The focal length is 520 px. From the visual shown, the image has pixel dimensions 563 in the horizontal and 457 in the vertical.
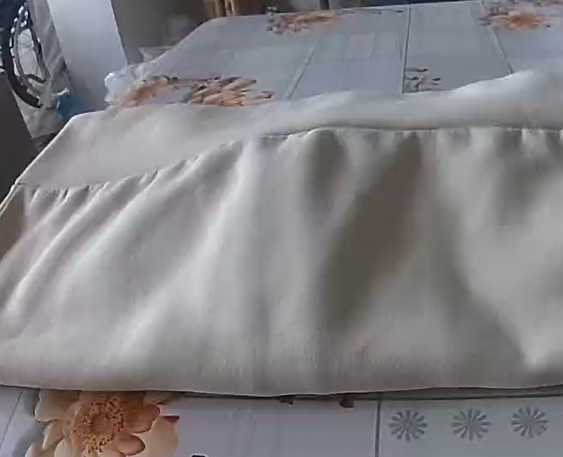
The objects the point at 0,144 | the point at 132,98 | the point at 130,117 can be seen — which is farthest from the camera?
the point at 0,144

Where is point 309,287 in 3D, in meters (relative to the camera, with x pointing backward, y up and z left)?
(-0.214, -0.024, -0.012)

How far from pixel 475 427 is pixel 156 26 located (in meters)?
1.977

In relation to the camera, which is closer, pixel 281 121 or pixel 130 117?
pixel 281 121

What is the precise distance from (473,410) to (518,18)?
548mm

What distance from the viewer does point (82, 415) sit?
237 mm

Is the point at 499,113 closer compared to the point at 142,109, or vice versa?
the point at 499,113

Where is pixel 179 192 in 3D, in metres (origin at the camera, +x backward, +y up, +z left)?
(-0.284, 0.020, 0.056)

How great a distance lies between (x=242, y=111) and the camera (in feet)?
1.198

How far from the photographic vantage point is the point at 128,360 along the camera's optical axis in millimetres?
226

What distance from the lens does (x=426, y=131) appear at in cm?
27.7

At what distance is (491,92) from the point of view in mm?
306

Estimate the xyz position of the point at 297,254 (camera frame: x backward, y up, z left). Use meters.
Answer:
(-0.226, -0.011, -0.007)

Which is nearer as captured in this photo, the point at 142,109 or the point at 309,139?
the point at 309,139

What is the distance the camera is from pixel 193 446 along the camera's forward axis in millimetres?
209

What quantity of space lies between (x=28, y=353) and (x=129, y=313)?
6.9cm

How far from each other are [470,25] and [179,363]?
0.527m

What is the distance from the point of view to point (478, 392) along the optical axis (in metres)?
0.195

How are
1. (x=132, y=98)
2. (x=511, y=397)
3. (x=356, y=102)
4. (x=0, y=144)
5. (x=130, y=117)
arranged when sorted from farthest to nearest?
(x=0, y=144) > (x=132, y=98) > (x=130, y=117) > (x=356, y=102) > (x=511, y=397)

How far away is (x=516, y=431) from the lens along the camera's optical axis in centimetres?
17.7

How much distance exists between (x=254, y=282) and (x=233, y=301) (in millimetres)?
12

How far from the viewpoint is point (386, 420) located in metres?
0.196
